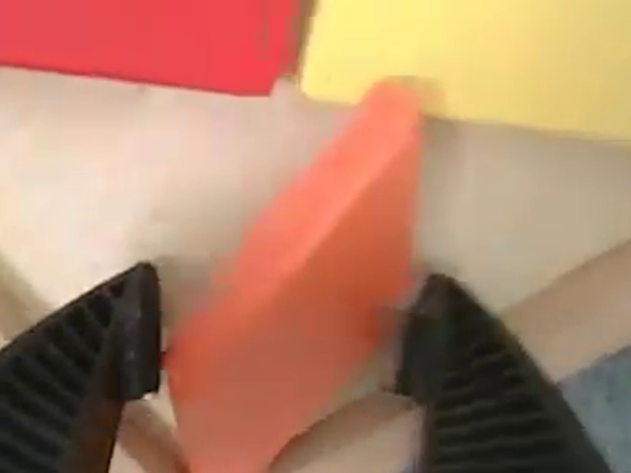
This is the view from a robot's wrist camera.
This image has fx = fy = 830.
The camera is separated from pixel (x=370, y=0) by 9.6 cm.
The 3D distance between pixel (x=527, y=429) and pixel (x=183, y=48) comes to 5.7 cm.
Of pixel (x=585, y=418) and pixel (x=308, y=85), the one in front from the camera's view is pixel (x=308, y=85).
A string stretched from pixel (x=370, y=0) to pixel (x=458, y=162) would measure 2.9 cm.
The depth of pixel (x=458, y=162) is 11.5 cm.
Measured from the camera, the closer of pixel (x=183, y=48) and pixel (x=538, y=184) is pixel (x=183, y=48).
